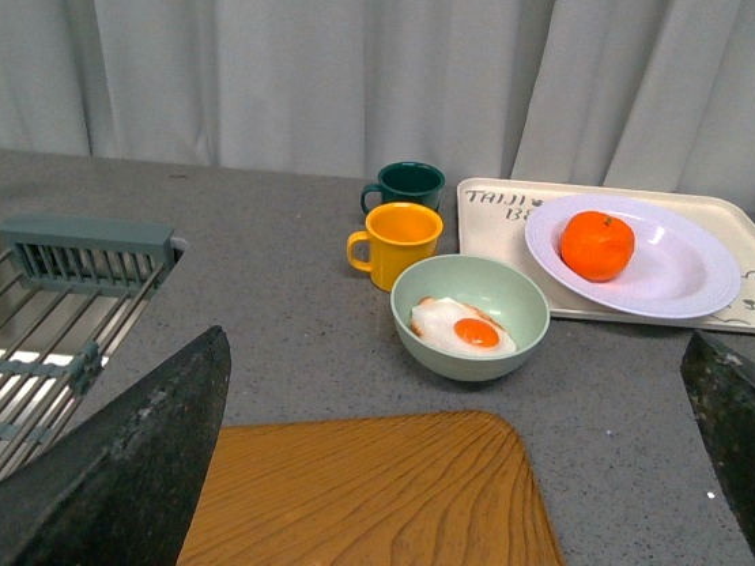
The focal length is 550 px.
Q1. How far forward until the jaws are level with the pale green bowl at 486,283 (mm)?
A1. approx. 350 mm

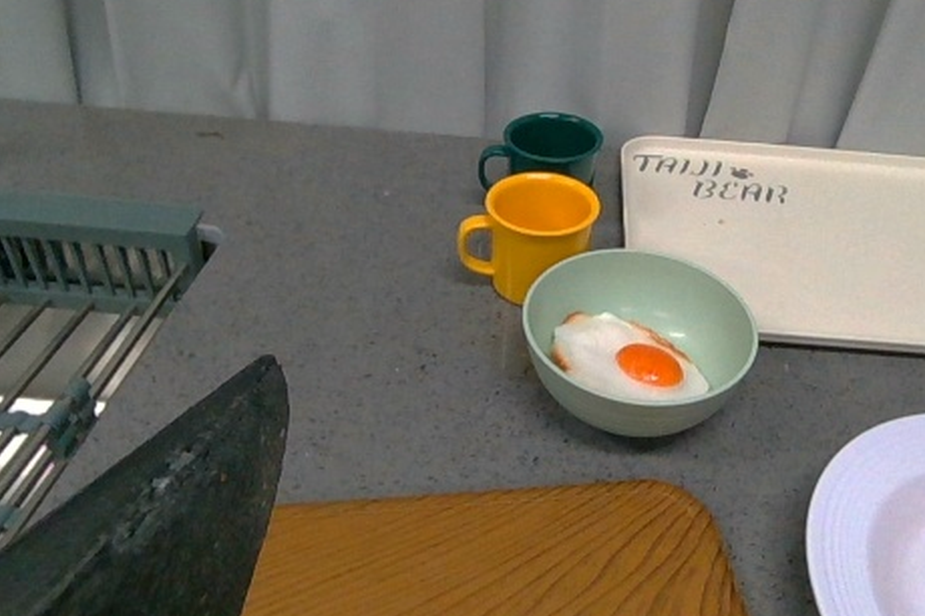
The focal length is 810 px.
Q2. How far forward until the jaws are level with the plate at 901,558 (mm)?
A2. approx. 183 mm

